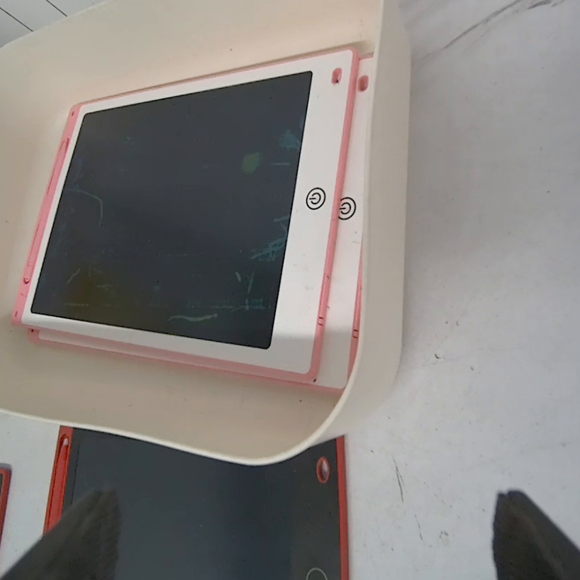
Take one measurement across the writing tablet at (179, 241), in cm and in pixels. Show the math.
Physical size: about 19.0 cm
Opposite edges: (164, 359), (201, 78)
Apparent size = sqrt((201 - 164)^2 + (359 - 78)^2) = 283 px
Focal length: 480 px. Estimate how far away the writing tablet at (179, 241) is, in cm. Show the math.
Distance = focal length * physical size / apparent size = 480 * 19.0 / 283 = 32.2 cm
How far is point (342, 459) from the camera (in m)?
0.244
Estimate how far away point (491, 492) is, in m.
0.210
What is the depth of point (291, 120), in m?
0.302
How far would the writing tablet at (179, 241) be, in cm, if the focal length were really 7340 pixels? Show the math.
Distance = focal length * physical size / apparent size = 7340 * 19.0 / 283 = 492.8 cm
